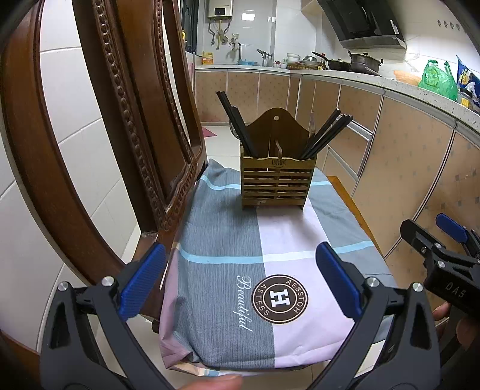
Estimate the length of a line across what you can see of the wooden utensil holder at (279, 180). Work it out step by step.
Real size ≈ 13.6 cm
Edge pixels: (241, 175), (313, 174)
Size in pixels = √((313 − 241)² + (175 − 174)²) = 72 px
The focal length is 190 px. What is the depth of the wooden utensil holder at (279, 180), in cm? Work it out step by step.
Depth = focal length × real size / size in pixels = 190 × 13.6 / 72 = 35.9 cm
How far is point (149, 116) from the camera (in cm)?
20.6
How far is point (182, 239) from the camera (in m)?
0.31
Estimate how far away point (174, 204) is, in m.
0.26
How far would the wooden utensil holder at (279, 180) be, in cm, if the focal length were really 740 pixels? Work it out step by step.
Depth = focal length × real size / size in pixels = 740 × 13.6 / 72 = 139.8 cm
